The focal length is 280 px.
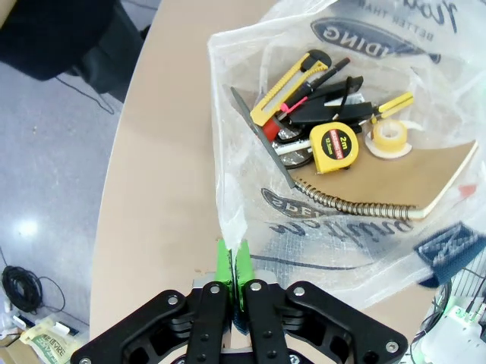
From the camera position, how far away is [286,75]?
32.0 cm

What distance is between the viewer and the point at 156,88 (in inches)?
14.67

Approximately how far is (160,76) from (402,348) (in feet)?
1.343

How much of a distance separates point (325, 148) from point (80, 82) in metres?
1.459

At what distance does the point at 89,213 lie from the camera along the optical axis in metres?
1.307

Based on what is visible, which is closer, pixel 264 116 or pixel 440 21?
pixel 440 21

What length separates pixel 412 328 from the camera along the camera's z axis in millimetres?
399

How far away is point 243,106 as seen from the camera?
0.333 metres

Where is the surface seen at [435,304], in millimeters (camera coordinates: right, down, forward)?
(497, 308, 537)

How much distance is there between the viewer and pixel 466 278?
53.8 cm

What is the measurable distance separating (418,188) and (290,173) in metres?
0.172

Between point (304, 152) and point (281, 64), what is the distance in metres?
0.117

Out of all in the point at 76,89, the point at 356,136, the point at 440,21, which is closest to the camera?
the point at 440,21

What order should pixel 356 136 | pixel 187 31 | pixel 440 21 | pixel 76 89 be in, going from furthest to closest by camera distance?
pixel 76 89 > pixel 187 31 > pixel 356 136 > pixel 440 21

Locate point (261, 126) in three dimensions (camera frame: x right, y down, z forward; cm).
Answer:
(2.3, -7.2, 32.9)

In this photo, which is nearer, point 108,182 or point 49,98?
point 108,182

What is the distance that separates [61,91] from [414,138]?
164.1 cm

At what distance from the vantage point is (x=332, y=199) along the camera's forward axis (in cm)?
28.5

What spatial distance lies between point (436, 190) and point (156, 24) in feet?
1.399

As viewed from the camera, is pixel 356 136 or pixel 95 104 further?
pixel 95 104

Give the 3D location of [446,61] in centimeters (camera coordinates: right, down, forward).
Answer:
(21.7, -13.2, 21.2)

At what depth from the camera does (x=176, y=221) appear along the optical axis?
38.9 centimetres

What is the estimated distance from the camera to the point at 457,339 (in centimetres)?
44.5
